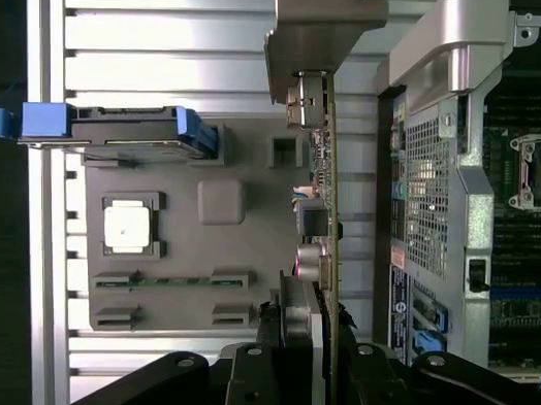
(1) Which one's further back, the surface at (105, 233) or the pale metal strip at (319, 7)?
Solution: It would be the surface at (105, 233).
(2) Calculate the distance from the pale metal strip at (319, 7) to the surface at (430, 326). A rough figure will do.
Solution: Around 27 cm.
(3) Could you tell me how far apart the surface at (191, 10) and the surface at (52, 267) really are? A rough figure will do.
Solution: About 29 cm.
(4) Does the surface at (52, 267) lie farther from the camera than the surface at (430, 326)? Reply YES or NO.
Solution: YES
(5) From the camera, how far is the surface at (191, 0)? A rough figure will do.
Solution: It's about 40 cm away.
